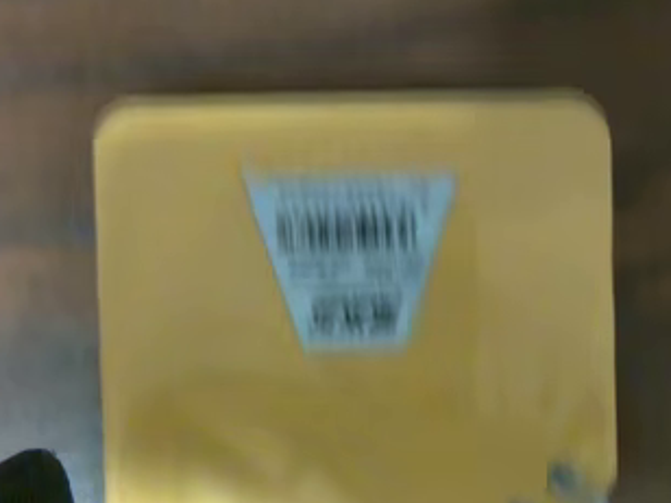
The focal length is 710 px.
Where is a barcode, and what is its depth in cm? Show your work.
Location: (316, 229)
Opposite edges: (277, 228), (417, 228)
Size in pixels = 417 - 277 = 140 px
True size ≈ 2.1 cm
Distance from the camera = focal length * true size / size in pixels = 710 * 2.1 / 140 = 10.7 cm
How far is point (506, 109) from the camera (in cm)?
10.8
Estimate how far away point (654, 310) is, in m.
0.124
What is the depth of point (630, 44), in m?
0.124
